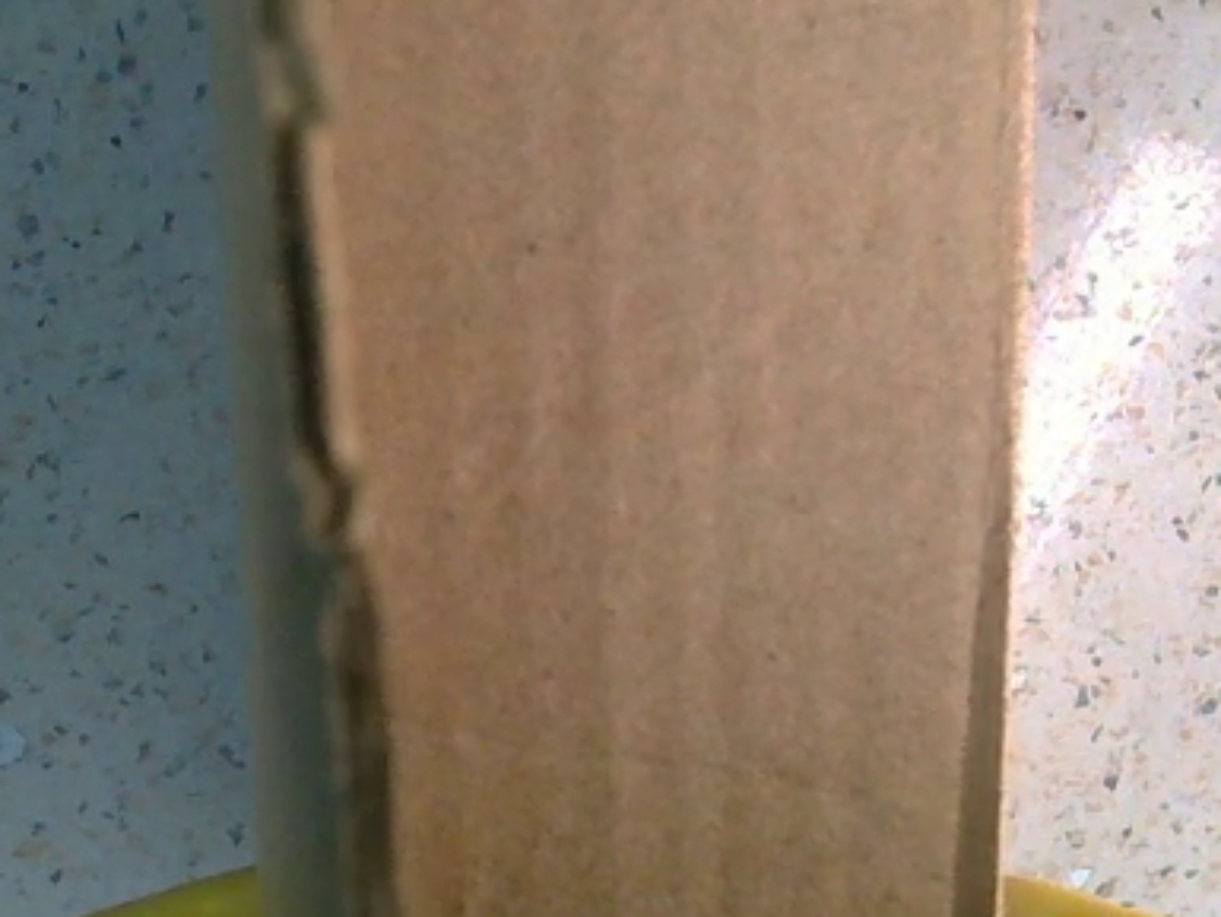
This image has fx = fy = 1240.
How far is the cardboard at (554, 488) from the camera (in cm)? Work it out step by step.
Actual size ≈ 3.9 cm
Edge pixels: (248, 488), (1010, 488)
Size in pixels = 1010 - 248 = 762 px
Distance from the camera = focal length × actual size / size in pixels = 1240 × 3.9 / 762 = 6.3 cm
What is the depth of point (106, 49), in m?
0.19
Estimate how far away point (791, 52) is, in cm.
6.0
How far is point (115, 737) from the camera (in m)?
0.20
